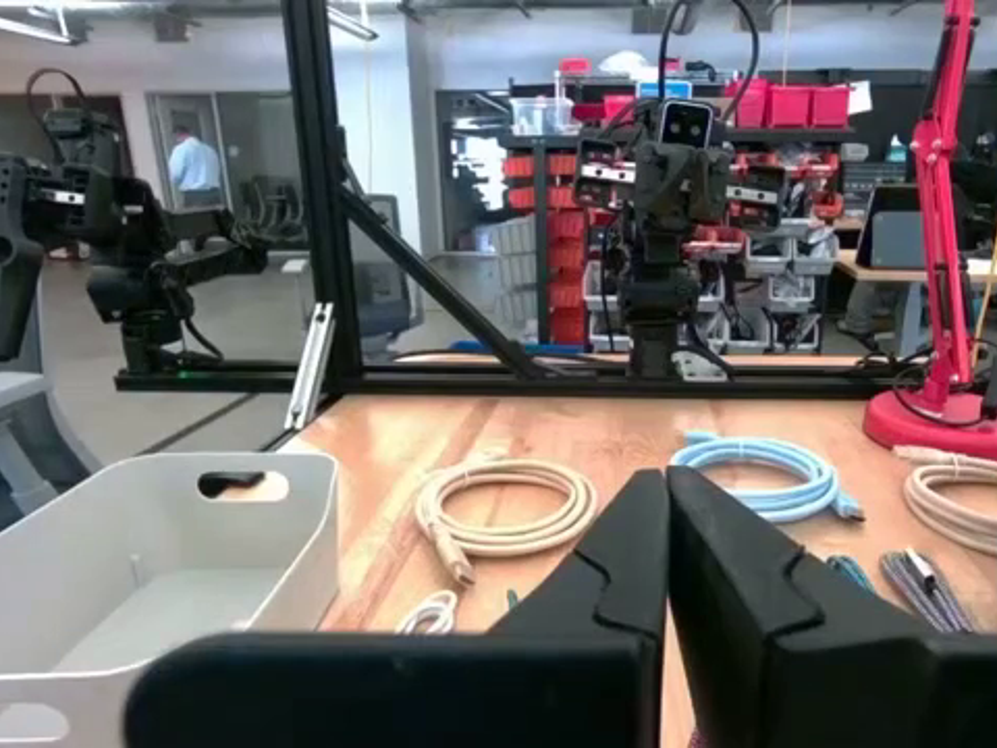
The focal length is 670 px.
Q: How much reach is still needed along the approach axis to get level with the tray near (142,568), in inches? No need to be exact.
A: 10 inches
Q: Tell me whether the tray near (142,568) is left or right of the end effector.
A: left
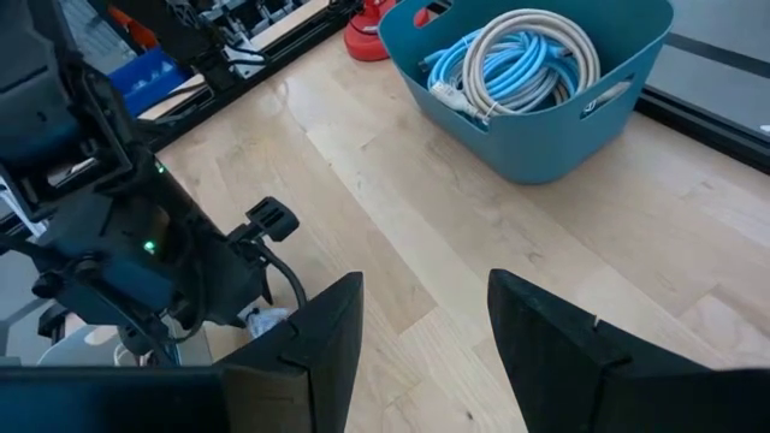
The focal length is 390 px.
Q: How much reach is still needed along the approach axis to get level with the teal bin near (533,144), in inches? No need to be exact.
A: 10 inches
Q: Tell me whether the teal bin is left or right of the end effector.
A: right
